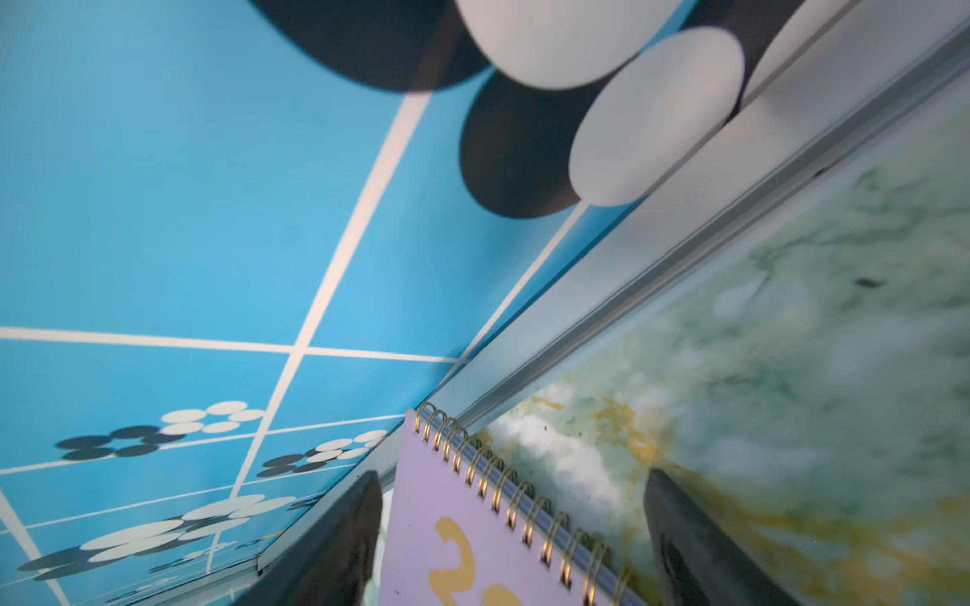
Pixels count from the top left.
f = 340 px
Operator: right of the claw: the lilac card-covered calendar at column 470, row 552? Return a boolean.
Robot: False
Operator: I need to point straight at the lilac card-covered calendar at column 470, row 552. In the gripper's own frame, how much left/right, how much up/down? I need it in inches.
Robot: It's 0.6 inches left and 2.2 inches down in the gripper's frame.
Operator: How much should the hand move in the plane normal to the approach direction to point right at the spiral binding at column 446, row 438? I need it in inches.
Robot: The sideways and vertical offset from the gripper's axis to the spiral binding at column 446, row 438 is 1.0 inches left and 1.2 inches down.
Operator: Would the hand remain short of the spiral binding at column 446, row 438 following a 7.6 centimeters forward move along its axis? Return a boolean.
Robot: False
